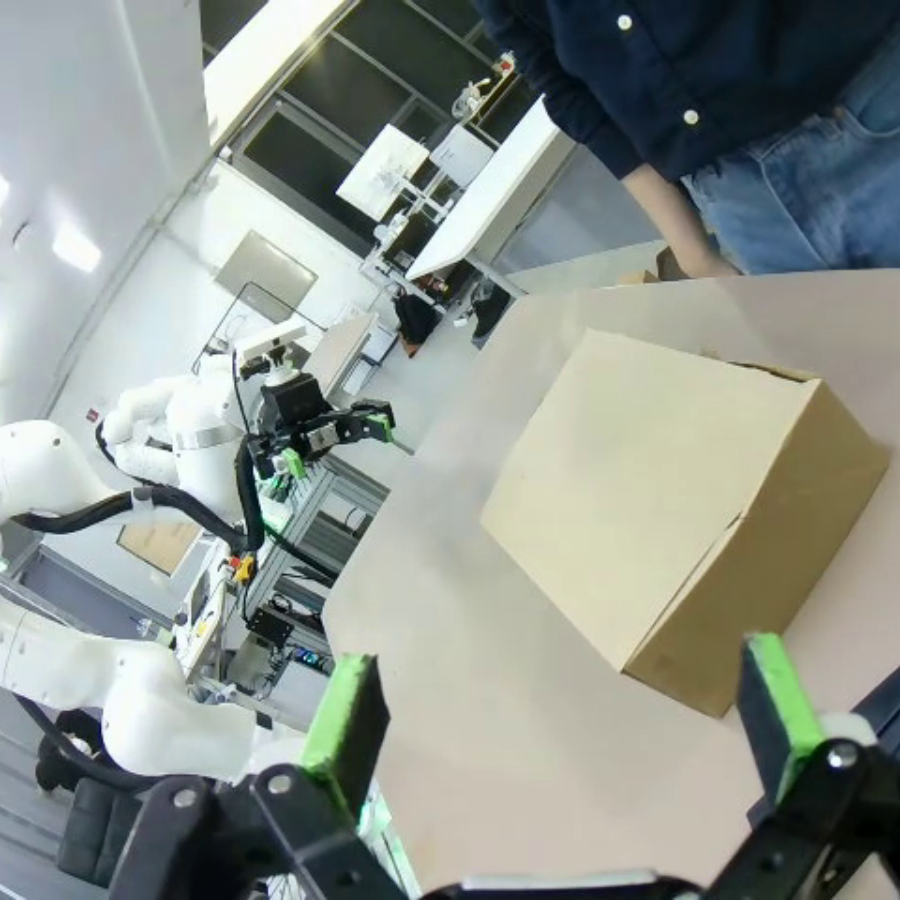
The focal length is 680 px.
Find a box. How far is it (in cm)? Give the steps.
Position in the image: (679, 488)
Edge pixels: (587, 638), (758, 369)
Size in the image = √((758 − 587)² + (638 − 369)²) = 319 px
Physical size ≈ 18.1 cm
Distance = focal length × physical size / size in the image = 680 × 18.1 / 319 = 38.6 cm
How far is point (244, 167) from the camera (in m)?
5.20
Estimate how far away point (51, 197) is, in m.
2.72
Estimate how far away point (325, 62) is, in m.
5.21
